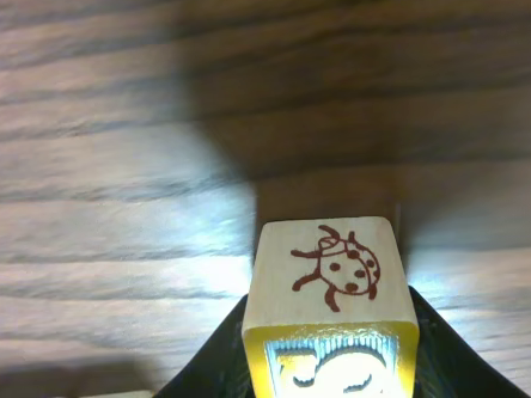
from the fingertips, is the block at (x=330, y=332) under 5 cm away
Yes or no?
Yes.
